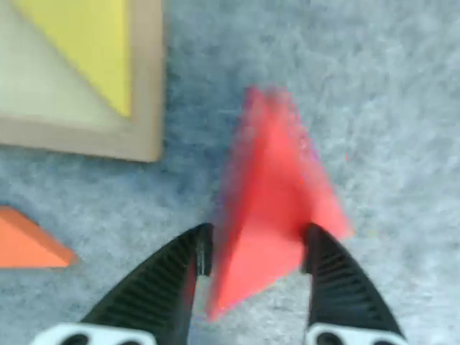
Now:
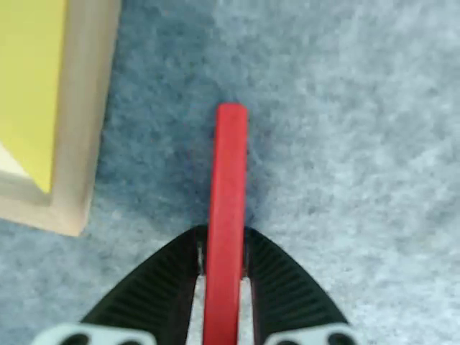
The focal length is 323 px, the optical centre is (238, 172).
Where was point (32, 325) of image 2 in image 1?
hidden
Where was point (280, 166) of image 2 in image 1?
[330, 57]
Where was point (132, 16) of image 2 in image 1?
out of view
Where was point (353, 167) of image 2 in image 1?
[400, 41]
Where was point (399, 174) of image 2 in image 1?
[444, 38]
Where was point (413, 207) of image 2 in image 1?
out of view
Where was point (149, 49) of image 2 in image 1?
out of view
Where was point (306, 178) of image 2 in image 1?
[357, 64]
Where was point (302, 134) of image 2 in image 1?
[345, 18]
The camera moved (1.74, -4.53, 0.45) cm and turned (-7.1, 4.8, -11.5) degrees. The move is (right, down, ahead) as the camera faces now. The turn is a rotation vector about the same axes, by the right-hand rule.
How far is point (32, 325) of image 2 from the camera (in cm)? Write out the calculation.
Match in image 1: hidden, so can't triangulate
Estimated depth ~ 14.5 cm
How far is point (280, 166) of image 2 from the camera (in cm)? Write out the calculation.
Match in image 1: (330, 57)
Lens distortion: small
Corrected for the turn = (330, 57) rotated by (7.1, -4.8, 11.5) degrees = (331, 32)
Shift in y = 32 - 166 = -134 px
Pixels from centre = 32 - 172 = -140 px
Depth = (focal length * move down - pixels from centre * move ahead) / shift = (323 * (-4.53) - (-140) * 0.45) / (-134) = (-1463.19 - (-63)) / (-134) = -1400.19 / (-134) = 10.4 cm
